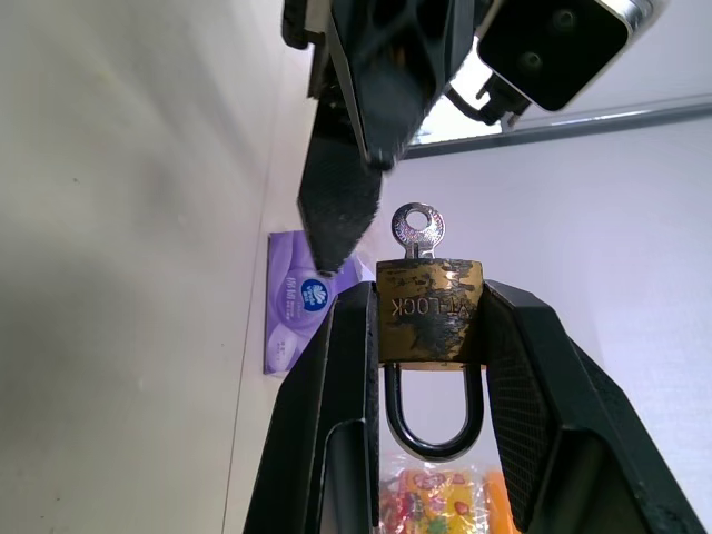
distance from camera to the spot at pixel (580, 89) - 15.0 centimetres.
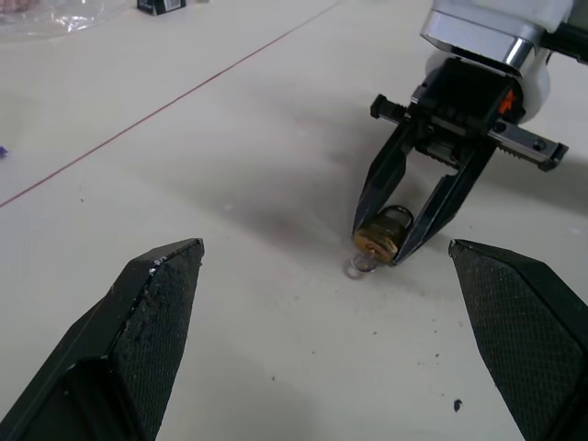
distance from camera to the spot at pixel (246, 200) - 20.7 centimetres.
